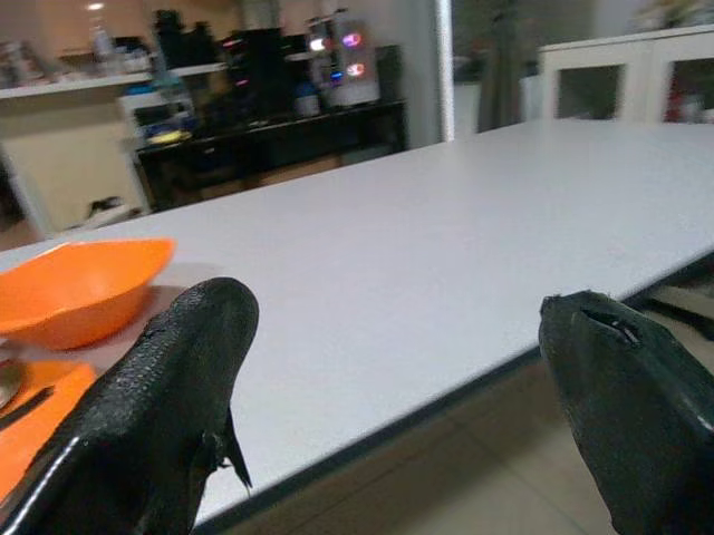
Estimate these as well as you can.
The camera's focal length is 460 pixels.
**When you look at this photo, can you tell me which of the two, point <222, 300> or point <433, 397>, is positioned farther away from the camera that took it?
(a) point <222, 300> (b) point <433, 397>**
b

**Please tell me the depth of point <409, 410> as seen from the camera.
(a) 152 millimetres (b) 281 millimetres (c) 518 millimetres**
b

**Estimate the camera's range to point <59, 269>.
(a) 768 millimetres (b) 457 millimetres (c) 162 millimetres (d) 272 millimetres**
b

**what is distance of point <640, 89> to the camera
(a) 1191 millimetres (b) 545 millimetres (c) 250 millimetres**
a

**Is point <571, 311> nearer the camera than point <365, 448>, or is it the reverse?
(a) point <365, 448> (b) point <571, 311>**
b

